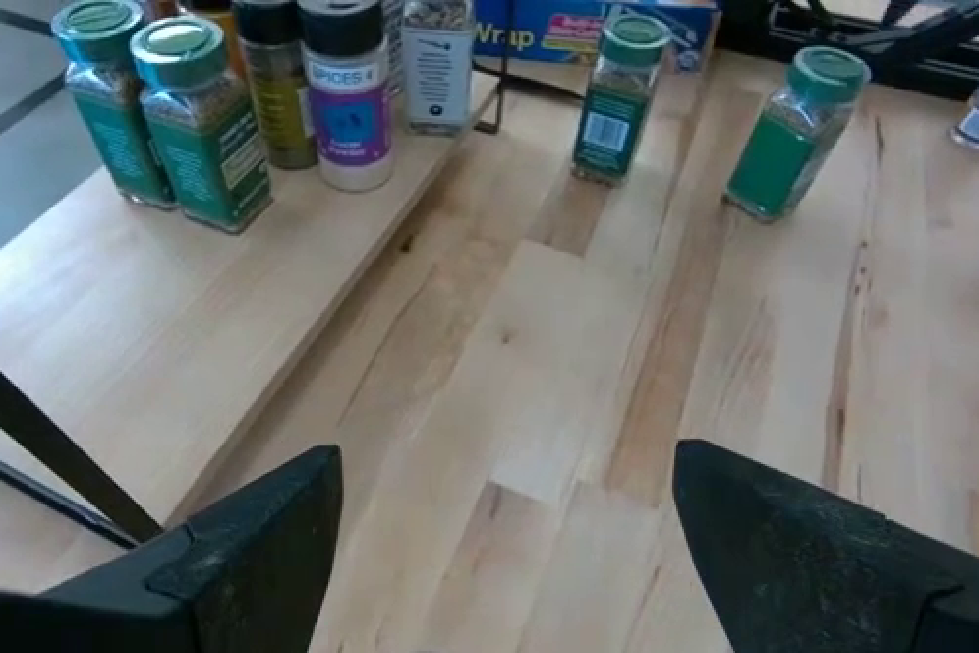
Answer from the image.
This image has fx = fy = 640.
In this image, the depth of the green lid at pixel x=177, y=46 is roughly 30.5 centimetres.
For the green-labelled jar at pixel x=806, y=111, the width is 4.9 centimetres.
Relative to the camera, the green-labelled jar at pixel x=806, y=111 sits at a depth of 39.2 centimetres.
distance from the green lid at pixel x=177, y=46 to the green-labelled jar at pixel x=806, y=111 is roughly 36.5 centimetres
